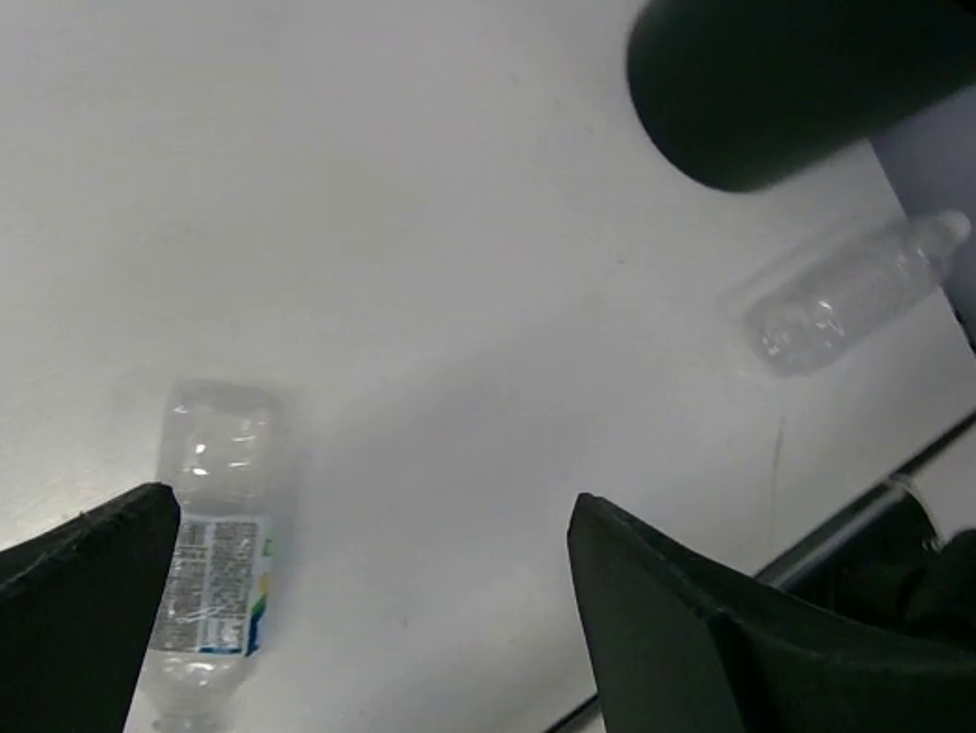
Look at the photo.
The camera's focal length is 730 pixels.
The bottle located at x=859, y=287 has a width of 0.07 m.
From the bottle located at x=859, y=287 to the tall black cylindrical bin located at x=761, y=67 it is 0.22 m.
